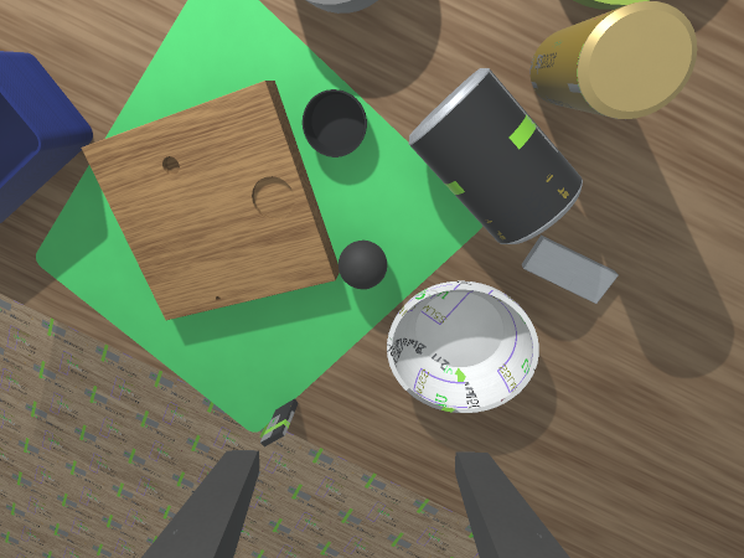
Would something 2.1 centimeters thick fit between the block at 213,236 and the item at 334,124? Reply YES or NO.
NO.
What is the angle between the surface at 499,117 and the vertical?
56°.
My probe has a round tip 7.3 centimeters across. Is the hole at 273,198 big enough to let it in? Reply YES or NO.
NO.
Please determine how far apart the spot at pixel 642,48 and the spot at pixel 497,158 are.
10.1 centimeters.
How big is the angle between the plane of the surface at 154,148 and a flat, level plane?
0°.
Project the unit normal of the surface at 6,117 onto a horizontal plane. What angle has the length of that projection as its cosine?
90°.
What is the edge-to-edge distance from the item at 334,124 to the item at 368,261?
7.2 centimeters.
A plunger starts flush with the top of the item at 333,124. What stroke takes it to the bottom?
1.6 centimeters.
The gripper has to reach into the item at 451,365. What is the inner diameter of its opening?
11.7 centimeters.
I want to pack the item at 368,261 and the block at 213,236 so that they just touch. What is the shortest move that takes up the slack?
0.6 centimeters.
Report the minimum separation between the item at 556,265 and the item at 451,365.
2.8 centimeters.
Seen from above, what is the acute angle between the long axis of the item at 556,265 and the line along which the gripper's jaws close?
24°.
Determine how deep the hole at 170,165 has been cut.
0.8 centimeters.
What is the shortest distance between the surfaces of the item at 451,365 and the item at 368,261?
2.8 centimeters.
